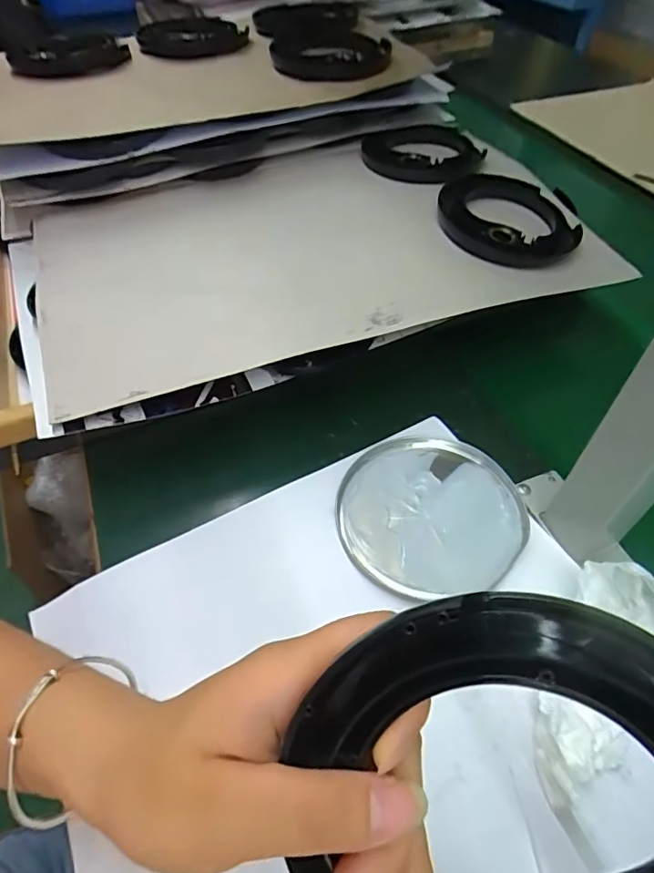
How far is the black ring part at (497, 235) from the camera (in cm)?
47.3
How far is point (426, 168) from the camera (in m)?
0.535
